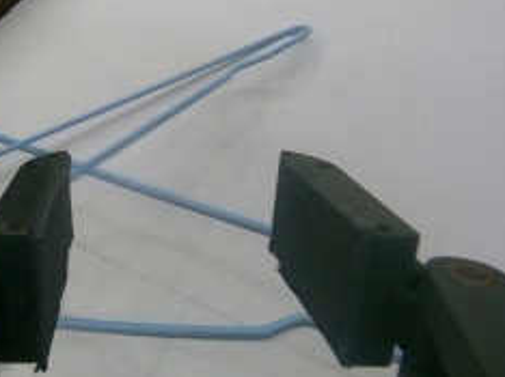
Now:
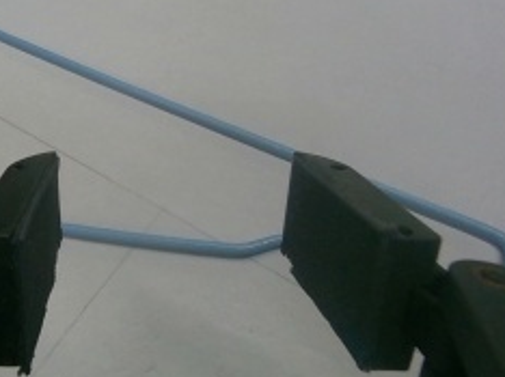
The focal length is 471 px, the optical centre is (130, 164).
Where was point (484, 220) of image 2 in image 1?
hidden
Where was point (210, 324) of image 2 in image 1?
out of view
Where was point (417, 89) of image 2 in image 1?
[397, 166]
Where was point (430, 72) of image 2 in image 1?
[407, 149]
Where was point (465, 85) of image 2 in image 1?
[438, 159]
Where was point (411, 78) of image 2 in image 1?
[391, 157]
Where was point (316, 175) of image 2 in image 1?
on the gripper
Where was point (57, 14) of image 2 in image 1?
[75, 122]
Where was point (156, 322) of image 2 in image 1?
out of view
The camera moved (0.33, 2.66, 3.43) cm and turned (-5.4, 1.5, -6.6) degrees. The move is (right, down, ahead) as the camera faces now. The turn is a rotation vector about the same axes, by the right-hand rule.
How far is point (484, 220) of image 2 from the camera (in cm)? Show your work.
Same point in image 1: hidden, so can't triangulate
Depth: about 16.4 cm
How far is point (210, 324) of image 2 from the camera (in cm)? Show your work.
Same point in image 1: out of view, so can't triangulate
Depth: about 16.0 cm
